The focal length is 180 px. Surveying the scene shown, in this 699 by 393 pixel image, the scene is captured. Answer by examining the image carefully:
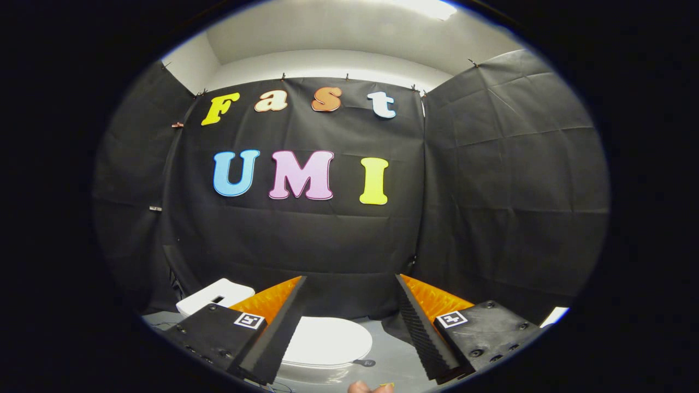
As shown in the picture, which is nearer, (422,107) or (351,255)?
(351,255)

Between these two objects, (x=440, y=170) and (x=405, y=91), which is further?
(x=405, y=91)

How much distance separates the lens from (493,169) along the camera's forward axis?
26.02 inches

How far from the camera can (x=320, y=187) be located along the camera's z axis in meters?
0.948

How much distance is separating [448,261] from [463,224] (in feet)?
0.828

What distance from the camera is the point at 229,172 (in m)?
0.853

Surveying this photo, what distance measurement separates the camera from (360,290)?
949mm

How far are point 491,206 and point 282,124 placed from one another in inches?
49.51

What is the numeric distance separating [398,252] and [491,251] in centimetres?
55.0

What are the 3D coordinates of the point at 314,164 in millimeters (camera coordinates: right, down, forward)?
(-222, -250, 953)

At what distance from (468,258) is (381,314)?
2.316 ft

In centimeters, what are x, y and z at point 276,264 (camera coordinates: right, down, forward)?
(-42.9, 38.4, 87.1)

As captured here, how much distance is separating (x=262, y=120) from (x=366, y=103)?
69.9 cm

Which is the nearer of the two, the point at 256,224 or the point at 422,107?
the point at 256,224

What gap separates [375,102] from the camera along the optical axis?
104.4 centimetres

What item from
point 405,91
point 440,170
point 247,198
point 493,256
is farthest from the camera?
point 405,91

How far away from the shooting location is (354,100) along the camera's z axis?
1029mm

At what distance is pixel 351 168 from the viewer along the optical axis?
3.247 ft

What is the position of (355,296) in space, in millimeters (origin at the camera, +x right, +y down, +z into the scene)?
(6, 639, 940)

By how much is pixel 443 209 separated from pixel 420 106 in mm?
896

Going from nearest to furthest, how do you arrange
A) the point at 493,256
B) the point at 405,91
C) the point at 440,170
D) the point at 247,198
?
the point at 493,256 < the point at 247,198 < the point at 440,170 < the point at 405,91

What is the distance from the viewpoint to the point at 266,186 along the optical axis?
89.4 centimetres

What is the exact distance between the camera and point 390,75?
3.682ft
